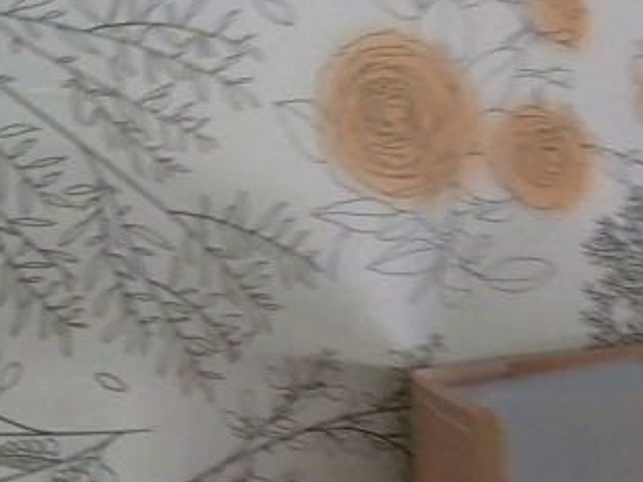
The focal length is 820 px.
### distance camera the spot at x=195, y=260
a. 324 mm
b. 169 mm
b. 169 mm

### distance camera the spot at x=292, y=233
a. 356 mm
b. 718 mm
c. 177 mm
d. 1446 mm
c. 177 mm

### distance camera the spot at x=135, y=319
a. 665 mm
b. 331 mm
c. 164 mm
c. 164 mm

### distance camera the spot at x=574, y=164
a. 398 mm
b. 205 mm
b. 205 mm

